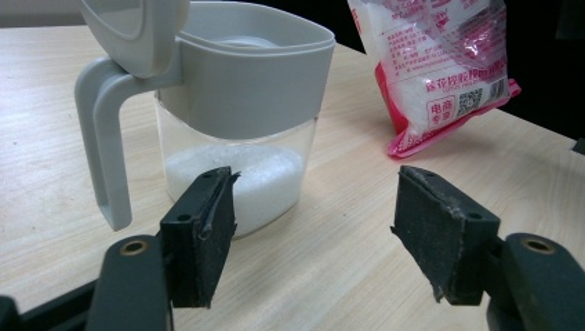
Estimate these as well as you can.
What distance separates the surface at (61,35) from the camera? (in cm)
That's 37 cm.
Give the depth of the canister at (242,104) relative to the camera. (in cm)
Roughly 12 cm.
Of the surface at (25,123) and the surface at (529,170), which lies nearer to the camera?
The surface at (25,123) is nearer.
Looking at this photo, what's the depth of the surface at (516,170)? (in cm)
Somewhere near 28 cm.
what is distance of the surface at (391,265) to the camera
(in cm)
I'd estimate 17 cm.
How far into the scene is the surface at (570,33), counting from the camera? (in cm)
23 cm from the camera.
